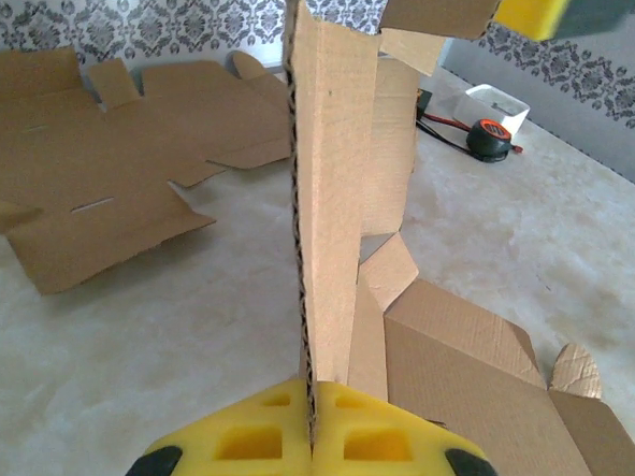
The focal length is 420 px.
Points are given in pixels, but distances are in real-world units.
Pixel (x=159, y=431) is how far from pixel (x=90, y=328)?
about 98 millimetres
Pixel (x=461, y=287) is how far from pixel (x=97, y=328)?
about 323 millimetres
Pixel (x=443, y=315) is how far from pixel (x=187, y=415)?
about 224 millimetres
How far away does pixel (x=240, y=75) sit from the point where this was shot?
about 622 millimetres
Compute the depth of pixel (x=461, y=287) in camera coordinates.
about 413 millimetres
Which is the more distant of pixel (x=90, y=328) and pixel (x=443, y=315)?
pixel (x=443, y=315)
